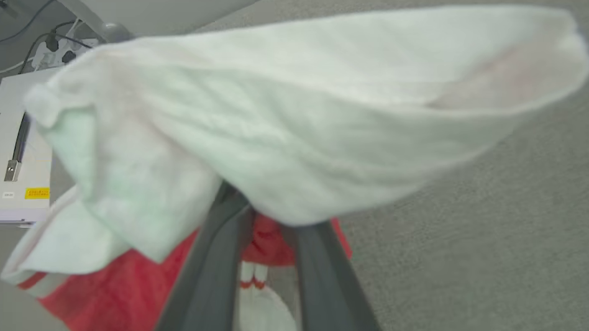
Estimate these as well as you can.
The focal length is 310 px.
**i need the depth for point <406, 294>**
The camera is separated from point <406, 294> by 21.6 centimeters.

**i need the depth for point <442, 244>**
The camera is separated from point <442, 244> by 21.8 centimeters.

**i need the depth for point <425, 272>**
The camera is separated from point <425, 272> by 21.6 centimeters.

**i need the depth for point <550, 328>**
The camera is separated from point <550, 328> by 20.3 centimeters.

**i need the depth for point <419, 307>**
The camera is separated from point <419, 307> by 21.3 centimeters.

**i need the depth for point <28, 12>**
The camera is separated from point <28, 12> by 90.3 centimeters.

